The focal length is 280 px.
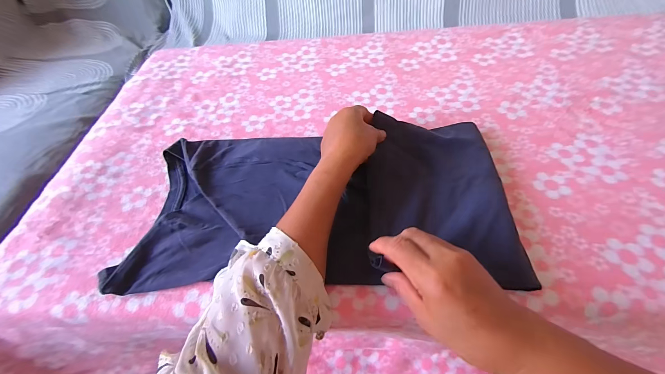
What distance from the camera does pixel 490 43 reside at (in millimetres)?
603

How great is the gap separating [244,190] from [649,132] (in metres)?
0.602

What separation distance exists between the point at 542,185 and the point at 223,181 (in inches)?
17.35

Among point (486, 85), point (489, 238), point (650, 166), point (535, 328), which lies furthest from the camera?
point (486, 85)

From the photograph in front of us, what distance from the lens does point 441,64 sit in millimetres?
574

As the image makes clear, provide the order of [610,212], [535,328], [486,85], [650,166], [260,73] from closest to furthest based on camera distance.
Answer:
[535,328], [610,212], [650,166], [486,85], [260,73]

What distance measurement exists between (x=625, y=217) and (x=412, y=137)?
0.272m

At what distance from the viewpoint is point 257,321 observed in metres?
0.241

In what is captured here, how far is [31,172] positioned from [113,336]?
0.937m

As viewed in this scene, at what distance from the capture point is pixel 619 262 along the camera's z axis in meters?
0.309

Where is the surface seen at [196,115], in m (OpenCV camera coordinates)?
(-0.256, -0.136, 0.538)

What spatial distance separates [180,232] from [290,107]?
289mm

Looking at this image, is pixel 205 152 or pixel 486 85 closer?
pixel 205 152

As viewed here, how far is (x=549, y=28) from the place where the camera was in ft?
2.028

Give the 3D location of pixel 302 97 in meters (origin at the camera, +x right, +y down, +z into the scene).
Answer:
(-0.057, -0.172, 0.546)

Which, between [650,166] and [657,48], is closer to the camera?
[650,166]

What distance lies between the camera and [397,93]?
0.529 meters

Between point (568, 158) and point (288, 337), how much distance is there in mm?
441

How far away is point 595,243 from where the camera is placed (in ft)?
1.069

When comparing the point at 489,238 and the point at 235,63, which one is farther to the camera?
the point at 235,63

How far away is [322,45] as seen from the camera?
2.151ft

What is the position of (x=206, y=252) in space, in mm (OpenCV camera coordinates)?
(-153, 80, 346)

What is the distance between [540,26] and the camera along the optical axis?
24.49 inches
